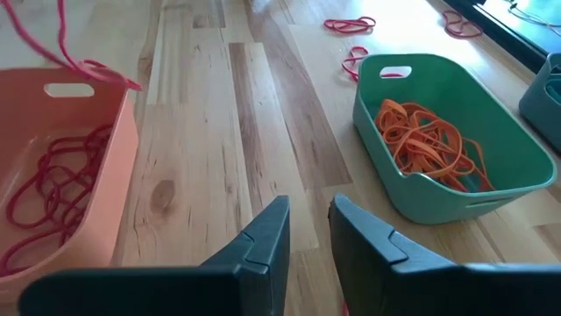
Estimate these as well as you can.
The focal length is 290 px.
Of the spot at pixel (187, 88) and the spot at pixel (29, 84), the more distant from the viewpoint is the spot at pixel (187, 88).
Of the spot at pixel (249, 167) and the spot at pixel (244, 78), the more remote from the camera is the spot at pixel (244, 78).
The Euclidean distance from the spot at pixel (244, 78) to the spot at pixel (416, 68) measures 17.8 cm.
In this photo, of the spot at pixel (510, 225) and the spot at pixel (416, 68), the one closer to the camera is the spot at pixel (510, 225).
